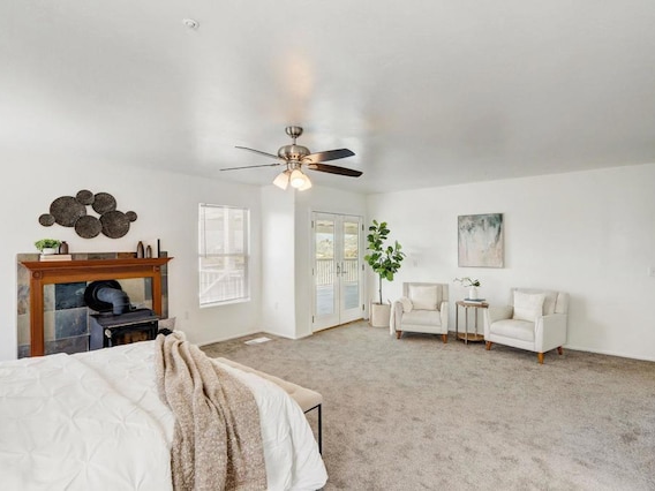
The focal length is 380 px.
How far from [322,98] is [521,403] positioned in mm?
3163

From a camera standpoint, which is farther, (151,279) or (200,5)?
(151,279)

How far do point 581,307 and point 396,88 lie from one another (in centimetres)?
445

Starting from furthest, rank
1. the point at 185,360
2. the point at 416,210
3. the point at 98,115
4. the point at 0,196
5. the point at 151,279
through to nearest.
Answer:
the point at 416,210, the point at 151,279, the point at 0,196, the point at 98,115, the point at 185,360

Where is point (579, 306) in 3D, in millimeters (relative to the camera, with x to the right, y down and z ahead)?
(3442, 826, 5177)

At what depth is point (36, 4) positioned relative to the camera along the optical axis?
1.62 meters

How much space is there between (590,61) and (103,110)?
3245 millimetres

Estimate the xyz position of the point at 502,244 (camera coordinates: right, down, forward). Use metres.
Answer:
(2.67, -0.01, 5.79)

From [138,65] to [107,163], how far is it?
294cm

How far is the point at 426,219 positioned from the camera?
21.7 ft

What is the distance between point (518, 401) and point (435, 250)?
130 inches

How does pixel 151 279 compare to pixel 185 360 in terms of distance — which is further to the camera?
pixel 151 279

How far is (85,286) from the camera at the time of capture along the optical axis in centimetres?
444

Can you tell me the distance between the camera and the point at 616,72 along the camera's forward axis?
2.24 m

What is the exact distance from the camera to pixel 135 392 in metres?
2.10

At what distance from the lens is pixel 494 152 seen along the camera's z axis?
418 centimetres

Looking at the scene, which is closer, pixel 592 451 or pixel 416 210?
pixel 592 451

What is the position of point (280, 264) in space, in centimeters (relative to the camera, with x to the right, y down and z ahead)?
(-75, 31, 614)

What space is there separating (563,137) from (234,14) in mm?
3251

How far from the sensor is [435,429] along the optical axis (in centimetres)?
299

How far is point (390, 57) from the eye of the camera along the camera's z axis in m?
2.07

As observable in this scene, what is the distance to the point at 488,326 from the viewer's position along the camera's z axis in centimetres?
513

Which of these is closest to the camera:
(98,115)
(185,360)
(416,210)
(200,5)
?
(200,5)
